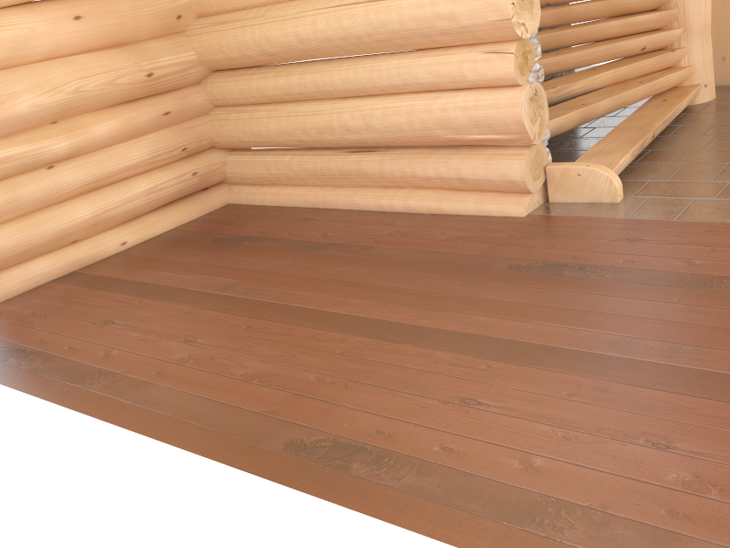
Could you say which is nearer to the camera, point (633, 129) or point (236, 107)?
point (633, 129)

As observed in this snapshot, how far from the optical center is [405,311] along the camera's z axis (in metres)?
4.24

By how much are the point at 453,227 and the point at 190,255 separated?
2.03 metres

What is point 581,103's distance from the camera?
638cm

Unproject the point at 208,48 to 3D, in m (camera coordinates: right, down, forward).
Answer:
(-1.32, -1.90, 6.57)

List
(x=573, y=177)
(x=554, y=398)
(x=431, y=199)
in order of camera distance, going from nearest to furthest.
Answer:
(x=554, y=398)
(x=573, y=177)
(x=431, y=199)

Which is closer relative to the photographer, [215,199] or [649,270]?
[649,270]

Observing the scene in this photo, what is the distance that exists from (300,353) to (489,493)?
5.11ft

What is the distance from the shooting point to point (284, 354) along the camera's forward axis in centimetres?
402

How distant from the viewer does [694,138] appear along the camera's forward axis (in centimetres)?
643

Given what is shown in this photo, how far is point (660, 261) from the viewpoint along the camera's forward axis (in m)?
4.23

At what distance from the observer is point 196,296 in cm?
507

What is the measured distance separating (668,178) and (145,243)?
4.15 metres

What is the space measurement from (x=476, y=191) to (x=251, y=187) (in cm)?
237

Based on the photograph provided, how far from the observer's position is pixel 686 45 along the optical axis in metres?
7.39

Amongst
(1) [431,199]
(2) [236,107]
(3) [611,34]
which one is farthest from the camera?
(3) [611,34]

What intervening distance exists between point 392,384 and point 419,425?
0.39m

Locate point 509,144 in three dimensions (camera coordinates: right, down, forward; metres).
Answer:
(1.01, -0.90, 5.36)

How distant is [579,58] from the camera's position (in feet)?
23.2

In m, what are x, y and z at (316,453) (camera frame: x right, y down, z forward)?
(-0.20, 0.72, 3.11)

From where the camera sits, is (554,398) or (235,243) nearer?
(554,398)

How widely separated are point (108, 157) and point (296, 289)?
2.39 meters

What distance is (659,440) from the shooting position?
278cm
